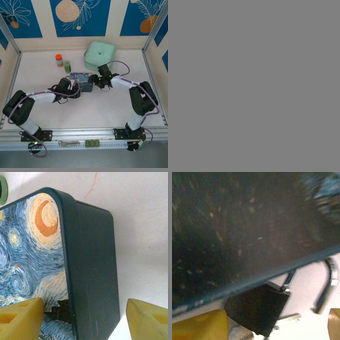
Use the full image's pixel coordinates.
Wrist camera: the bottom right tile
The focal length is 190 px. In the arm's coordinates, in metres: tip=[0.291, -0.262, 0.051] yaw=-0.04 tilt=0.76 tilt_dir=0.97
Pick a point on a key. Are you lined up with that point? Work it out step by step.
Key: at (288, 316)
Spot straight below the gripper: (266, 314)
Error right in the picture ≈ 0.026 m
Error up in the picture ≈ -0.006 m
Picture right, in the arm's axes = (cos(yaw), sin(yaw)) = (cos(-0.04), sin(-0.04)) = (0.999, -0.040)
Picture up, in the arm's axes = (-sin(yaw), cos(yaw)) = (0.040, 0.999)
Move = error right × picture right + error up × picture up = 0.026 × (0.999, -0.040) + (-0.006) × (0.040, 0.999) = (0.026, -0.007) m
Target = tip + move = (0.291, -0.262) + (0.026, -0.007) = (0.317, -0.269) m
Distance to move = √(0.026² + (-0.007)²) = 0.027 m
Lined up (within 0.02 m)? 0.027 ≥ 0.02, so no
